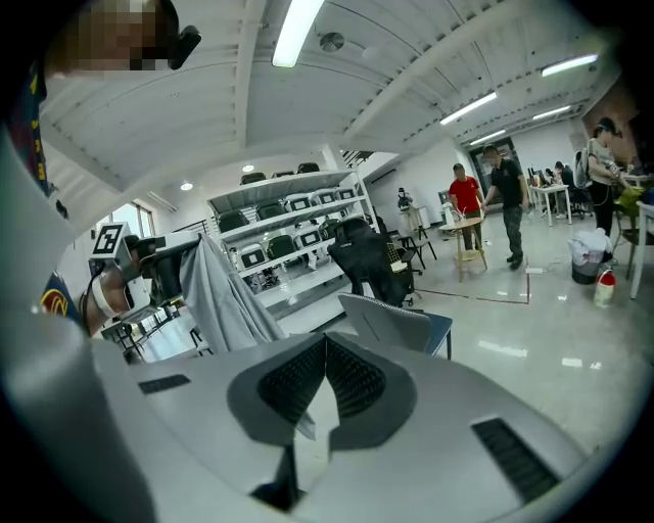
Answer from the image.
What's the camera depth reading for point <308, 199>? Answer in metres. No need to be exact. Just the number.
1.9
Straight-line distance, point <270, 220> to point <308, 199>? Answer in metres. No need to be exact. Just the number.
0.6
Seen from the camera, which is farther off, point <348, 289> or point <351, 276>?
point <348, 289>
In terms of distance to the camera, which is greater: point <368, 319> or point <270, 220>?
point <270, 220>
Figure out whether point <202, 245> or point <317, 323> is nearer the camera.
point <202, 245>
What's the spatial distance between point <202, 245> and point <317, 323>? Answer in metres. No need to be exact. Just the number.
1.7
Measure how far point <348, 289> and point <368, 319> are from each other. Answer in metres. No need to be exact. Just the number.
1.9
